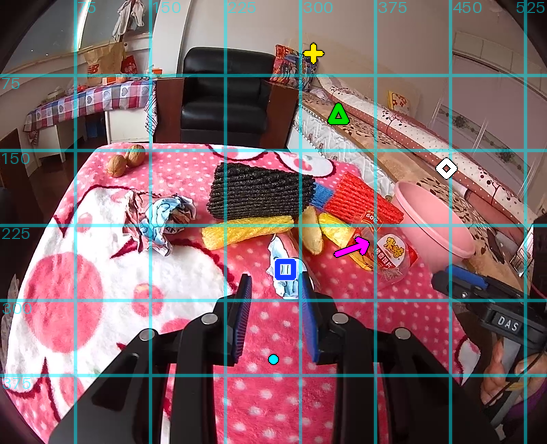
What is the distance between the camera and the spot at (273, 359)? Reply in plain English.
135 mm from the camera.
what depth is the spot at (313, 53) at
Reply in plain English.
1395 mm, roughly.
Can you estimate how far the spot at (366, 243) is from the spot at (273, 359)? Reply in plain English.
About 141 mm apart.
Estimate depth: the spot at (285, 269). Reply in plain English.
Maybe 183 mm.
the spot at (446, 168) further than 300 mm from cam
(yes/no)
Yes
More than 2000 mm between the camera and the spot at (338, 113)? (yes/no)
No
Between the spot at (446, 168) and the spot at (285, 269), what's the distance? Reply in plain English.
Close to 803 mm.
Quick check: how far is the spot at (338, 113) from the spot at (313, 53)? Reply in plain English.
997 mm
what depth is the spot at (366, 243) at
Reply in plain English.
201 mm, roughly.
